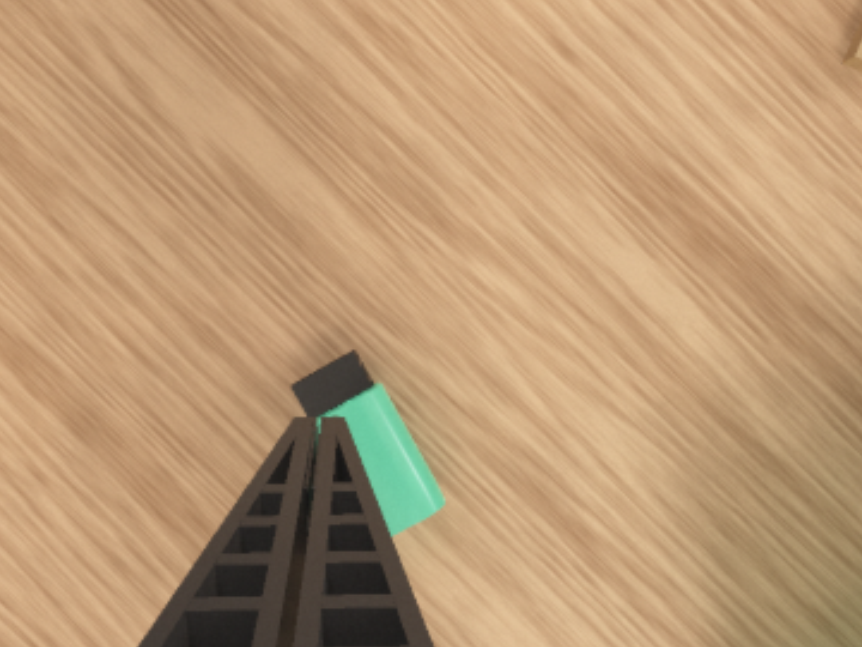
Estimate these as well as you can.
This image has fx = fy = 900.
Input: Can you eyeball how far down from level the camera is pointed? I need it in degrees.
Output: 87°.
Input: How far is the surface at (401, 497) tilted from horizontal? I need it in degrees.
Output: 2°.
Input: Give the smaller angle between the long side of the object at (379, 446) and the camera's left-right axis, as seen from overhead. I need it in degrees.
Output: 61°.
